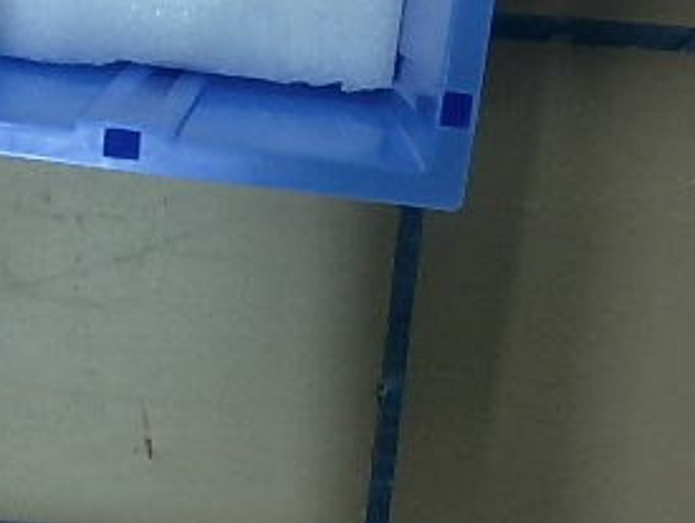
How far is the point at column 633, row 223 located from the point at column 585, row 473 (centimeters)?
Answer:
About 11.3 cm.
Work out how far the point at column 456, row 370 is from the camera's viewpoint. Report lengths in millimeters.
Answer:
About 509 mm.
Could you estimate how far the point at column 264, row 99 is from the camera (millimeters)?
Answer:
About 422 mm.
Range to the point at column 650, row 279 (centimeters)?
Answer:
About 50.3 cm.
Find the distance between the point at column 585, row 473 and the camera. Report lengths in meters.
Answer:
About 0.525 m.
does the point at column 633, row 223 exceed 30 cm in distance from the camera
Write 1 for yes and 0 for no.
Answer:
1
